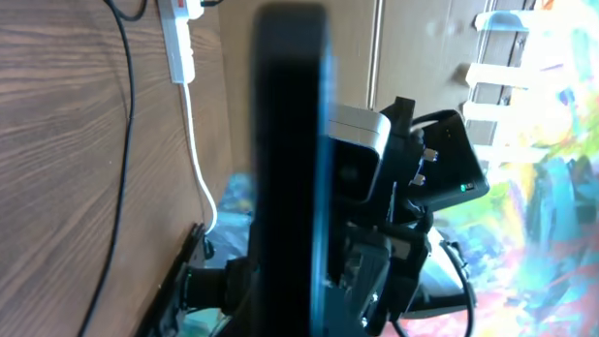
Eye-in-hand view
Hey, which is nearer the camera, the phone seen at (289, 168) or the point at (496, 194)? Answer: the phone seen at (289, 168)
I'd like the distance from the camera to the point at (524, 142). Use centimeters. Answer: 102.9cm
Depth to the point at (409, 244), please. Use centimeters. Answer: 17.5cm
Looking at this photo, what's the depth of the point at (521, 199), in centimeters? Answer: 111.7cm
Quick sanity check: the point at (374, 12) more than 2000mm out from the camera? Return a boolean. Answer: false
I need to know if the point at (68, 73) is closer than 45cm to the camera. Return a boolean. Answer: true
